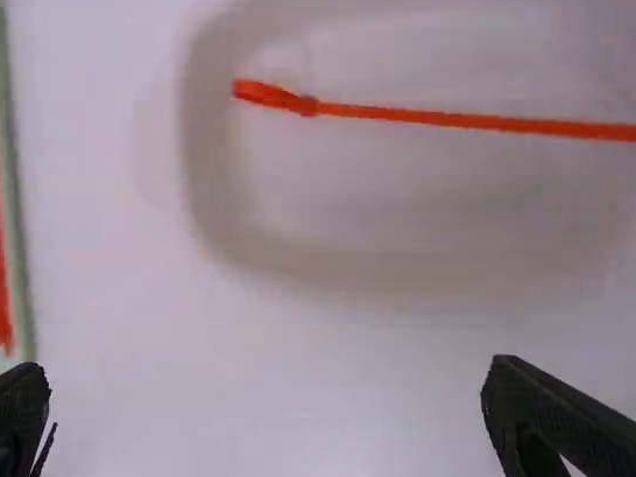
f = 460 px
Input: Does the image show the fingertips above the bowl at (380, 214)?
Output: no
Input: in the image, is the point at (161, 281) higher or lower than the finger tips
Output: higher
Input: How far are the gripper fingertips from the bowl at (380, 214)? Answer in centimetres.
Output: 13.7 centimetres
